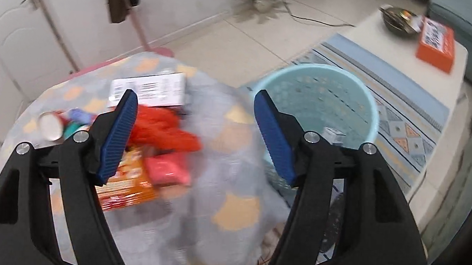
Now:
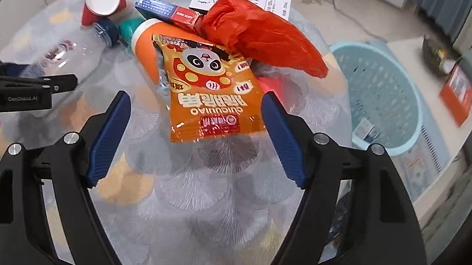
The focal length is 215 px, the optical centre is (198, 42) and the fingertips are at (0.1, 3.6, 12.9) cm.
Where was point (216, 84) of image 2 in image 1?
[119, 172]
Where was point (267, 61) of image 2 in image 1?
[154, 146]
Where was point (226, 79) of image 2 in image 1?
[126, 167]
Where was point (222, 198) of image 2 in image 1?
[152, 244]
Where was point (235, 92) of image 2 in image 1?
[128, 177]
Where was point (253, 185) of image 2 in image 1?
[173, 233]
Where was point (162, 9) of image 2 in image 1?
[85, 120]
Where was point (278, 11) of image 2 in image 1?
[170, 94]
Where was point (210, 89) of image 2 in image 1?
[114, 177]
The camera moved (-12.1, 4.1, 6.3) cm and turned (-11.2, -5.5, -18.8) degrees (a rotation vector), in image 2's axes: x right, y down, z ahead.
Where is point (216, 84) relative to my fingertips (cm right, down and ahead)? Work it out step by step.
Match in image 1: (119, 172)
Lens distortion: too large to triangulate
Depth ≈ 16.3 cm
Right of the camera = (x - centre x) * depth / focal length = (216 - 198) * 16.3 / 215 = 1.4 cm
Down from the camera = (y - centre y) * depth / focal length = (84 - 42) * 16.3 / 215 = 3.2 cm
From the fingertips = (right, down, depth) - fingertips = (1.4, 3.2, 16.3) - (0.1, 3.6, 12.9) = (1.3, -0.4, 3.4) cm
Is that point where the fingertips would close? no
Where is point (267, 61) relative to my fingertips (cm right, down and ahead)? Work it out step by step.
Match in image 1: (154, 146)
Lens distortion: too large to triangulate
Depth ≈ 18.3 cm
Right of the camera ≈ 6.2 cm
Down from the camera ≈ 1.7 cm
From the fingertips = (right, down, depth) - fingertips = (6.2, 1.7, 18.3) - (0.1, 3.6, 12.9) = (6.1, -1.9, 5.4) cm
Is that point where the fingertips would close? no
